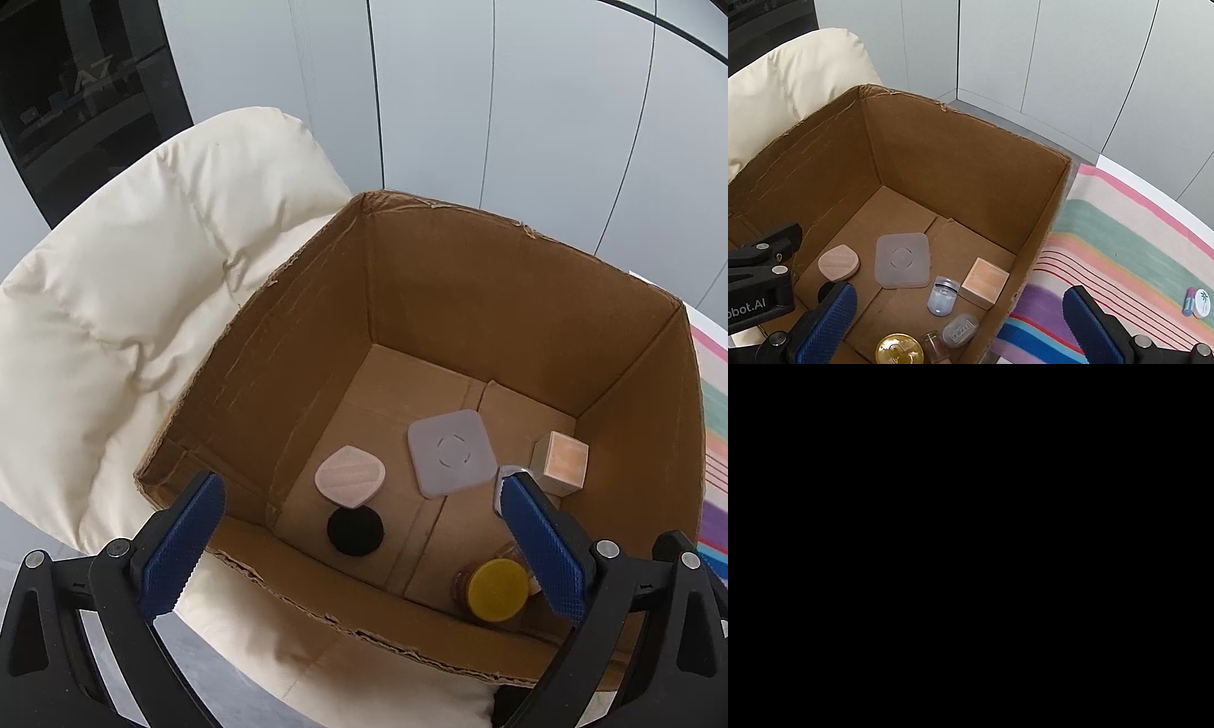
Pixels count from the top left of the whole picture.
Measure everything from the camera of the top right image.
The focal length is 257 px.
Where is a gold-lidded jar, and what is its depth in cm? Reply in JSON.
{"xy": [899, 356], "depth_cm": 25.5}
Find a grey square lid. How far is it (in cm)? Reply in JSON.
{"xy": [902, 260], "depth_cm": 35.9}
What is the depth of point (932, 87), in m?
1.23
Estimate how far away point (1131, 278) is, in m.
0.34
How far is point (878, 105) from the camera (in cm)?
31.5
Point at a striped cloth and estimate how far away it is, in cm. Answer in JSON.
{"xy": [1143, 250], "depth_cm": 36.6}
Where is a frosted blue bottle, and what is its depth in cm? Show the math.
Position in the image: (943, 295)
Edges: (930, 292), (955, 301)
Apparent size = sqrt((955 - 930)^2 + (301 - 292)^2) = 27 px
Physical size ≈ 3.7 cm
Depth = focal length * physical size / apparent size = 257 * 3.7 / 27 = 35.2 cm
